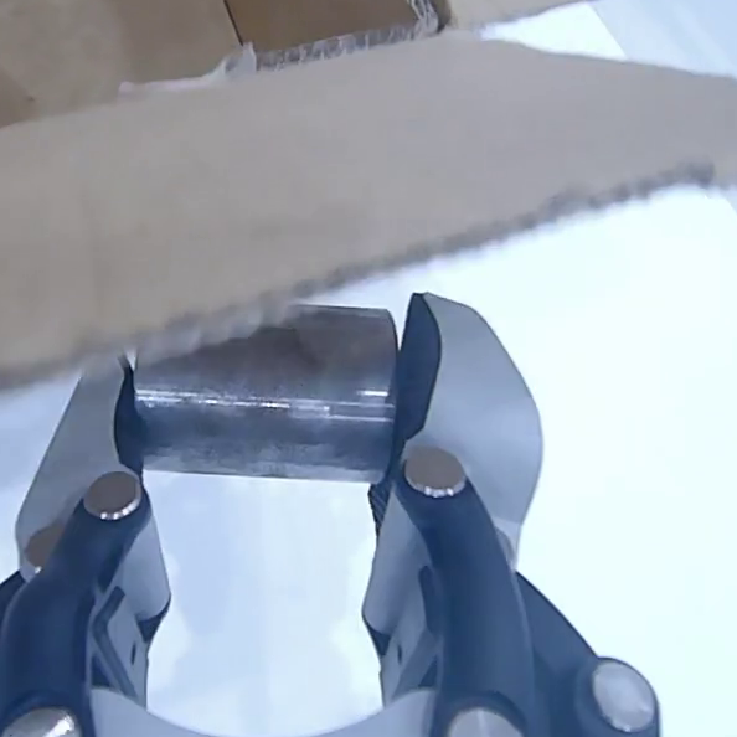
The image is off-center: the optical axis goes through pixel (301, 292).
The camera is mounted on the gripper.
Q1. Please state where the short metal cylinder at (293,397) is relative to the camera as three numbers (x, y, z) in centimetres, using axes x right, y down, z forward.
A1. (0.1, 1.4, 11.0)

